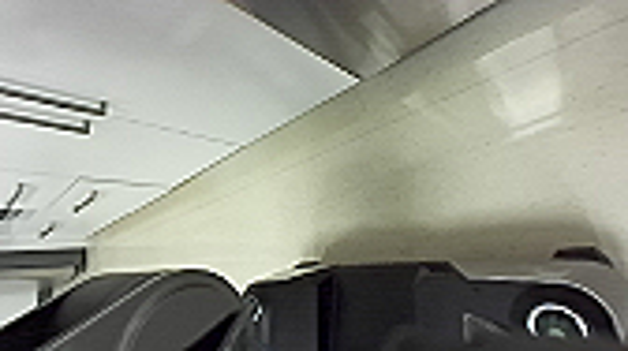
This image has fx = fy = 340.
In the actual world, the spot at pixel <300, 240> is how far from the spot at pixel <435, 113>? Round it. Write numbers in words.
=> Fifty-three centimetres
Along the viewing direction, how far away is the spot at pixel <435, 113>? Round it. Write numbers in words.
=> Eighty-one centimetres
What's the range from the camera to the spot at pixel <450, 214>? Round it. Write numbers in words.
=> Seventy-six centimetres
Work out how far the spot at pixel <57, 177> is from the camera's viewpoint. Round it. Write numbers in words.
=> One hundred thirteen centimetres
